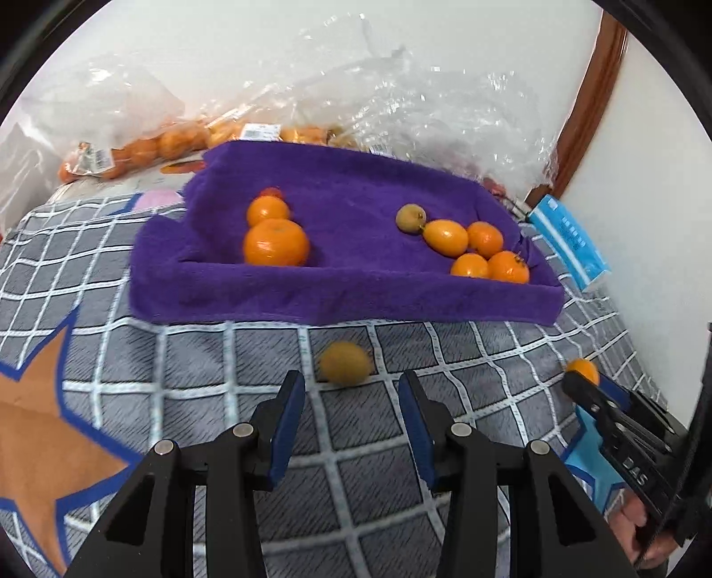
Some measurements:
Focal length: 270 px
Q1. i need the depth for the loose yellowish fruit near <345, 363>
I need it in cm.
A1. It's roughly 13.2 cm from the lens.

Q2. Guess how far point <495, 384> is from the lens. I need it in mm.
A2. About 163 mm.

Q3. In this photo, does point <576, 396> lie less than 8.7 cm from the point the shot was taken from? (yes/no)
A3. no

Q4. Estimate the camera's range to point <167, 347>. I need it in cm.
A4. About 12.3 cm from the camera.

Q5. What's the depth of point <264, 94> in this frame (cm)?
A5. Point <264, 94> sits about 25.7 cm away.

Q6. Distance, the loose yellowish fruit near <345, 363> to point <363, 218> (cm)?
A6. ~15.5 cm

